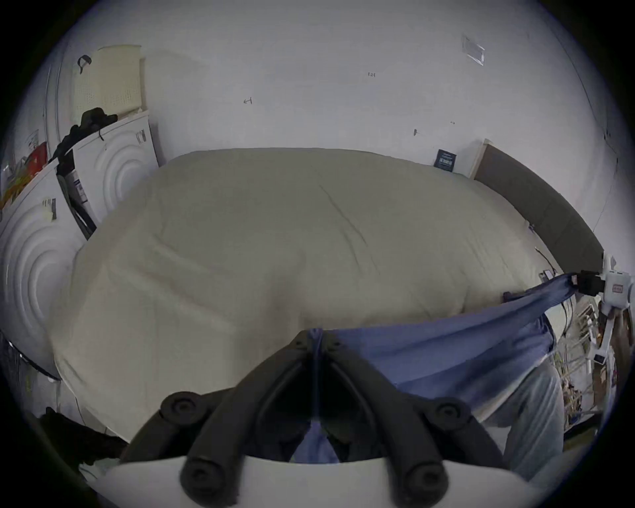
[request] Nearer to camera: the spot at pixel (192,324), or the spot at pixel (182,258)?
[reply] spot at pixel (192,324)
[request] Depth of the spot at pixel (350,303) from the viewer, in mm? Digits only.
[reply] 274
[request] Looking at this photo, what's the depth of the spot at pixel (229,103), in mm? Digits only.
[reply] 723
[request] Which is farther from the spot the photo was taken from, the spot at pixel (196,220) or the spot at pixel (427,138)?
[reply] spot at pixel (427,138)
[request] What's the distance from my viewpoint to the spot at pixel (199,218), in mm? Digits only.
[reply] 388
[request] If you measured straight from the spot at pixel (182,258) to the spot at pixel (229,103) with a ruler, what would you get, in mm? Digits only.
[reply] 953
